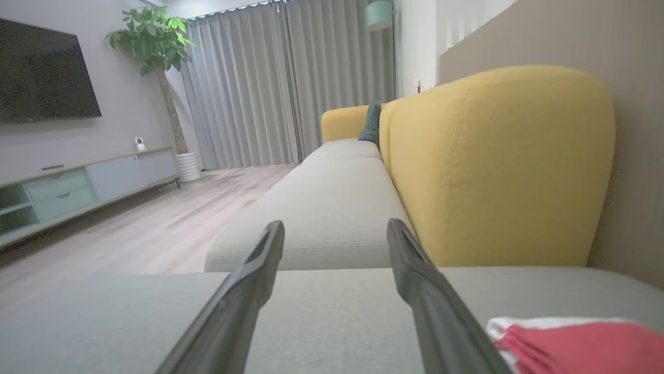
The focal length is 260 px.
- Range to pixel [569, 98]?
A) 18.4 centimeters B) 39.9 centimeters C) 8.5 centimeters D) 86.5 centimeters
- B)
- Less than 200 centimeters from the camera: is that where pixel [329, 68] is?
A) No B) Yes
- A)
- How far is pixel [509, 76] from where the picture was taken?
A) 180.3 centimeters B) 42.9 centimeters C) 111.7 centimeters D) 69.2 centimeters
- B)
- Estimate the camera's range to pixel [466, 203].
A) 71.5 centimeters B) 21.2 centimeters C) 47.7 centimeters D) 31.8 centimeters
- C)
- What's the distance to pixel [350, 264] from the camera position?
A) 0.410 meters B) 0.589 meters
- B)
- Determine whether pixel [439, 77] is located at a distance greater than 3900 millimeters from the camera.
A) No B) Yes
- A)
